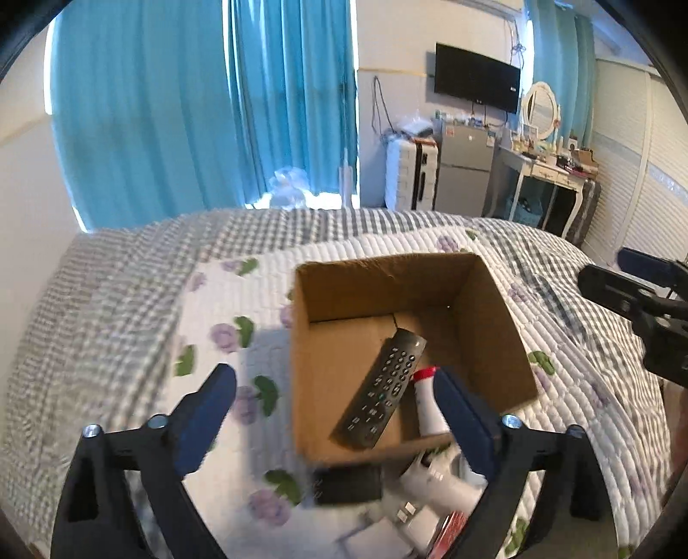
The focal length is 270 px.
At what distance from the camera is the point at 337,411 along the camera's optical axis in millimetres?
274

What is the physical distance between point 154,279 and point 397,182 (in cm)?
156.5

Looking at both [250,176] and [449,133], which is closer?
[449,133]

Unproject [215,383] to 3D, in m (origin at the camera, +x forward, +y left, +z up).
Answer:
(0.086, 0.043, -0.032)

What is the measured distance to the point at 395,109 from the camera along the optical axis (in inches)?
60.91

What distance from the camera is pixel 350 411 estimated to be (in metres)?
0.268

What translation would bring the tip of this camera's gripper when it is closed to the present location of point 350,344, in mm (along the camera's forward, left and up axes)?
(197, -21, -27)

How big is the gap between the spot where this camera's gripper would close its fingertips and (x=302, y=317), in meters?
0.139

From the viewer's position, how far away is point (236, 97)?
1481 mm

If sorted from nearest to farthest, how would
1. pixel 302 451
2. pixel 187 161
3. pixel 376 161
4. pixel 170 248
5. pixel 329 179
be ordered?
1. pixel 302 451
2. pixel 170 248
3. pixel 187 161
4. pixel 376 161
5. pixel 329 179

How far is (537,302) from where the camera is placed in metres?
0.336

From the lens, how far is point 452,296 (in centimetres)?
33.4

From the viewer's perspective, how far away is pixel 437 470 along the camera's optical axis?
20.5 centimetres

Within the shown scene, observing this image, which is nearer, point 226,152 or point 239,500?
point 239,500

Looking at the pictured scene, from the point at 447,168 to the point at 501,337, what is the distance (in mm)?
1610

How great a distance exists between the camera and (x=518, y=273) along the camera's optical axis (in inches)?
16.17

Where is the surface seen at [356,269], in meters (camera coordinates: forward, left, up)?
(0.277, -0.024, 0.026)

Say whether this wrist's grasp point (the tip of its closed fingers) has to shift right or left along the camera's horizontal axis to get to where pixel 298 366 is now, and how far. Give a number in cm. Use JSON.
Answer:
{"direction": "left", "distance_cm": 2.8}

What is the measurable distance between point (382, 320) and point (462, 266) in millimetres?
126

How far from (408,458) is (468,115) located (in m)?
2.025

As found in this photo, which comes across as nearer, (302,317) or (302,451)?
(302,451)

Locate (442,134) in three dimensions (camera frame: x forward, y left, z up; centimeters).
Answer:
(133.2, -67.9, 100.0)

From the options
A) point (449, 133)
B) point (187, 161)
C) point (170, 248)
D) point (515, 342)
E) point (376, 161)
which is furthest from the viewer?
point (376, 161)

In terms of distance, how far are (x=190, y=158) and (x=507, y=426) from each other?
1564mm

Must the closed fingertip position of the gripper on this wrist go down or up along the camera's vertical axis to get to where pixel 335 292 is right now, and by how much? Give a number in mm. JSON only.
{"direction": "up", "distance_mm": 37}

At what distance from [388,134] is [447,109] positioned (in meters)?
0.517

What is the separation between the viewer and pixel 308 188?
1.931m
